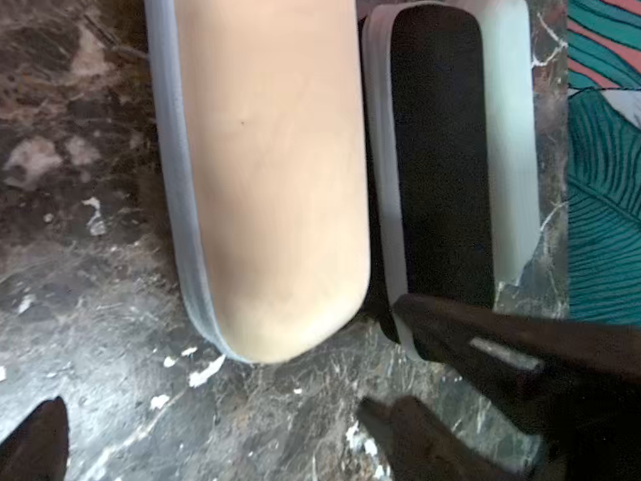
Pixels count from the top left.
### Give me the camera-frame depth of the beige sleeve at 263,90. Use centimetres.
12.2 cm

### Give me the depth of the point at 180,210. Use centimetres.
12.4 cm

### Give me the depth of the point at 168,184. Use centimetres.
12.4 cm

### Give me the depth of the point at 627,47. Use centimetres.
60.1 cm

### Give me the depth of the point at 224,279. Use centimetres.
12.8 cm

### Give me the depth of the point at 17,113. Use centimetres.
10.4 cm

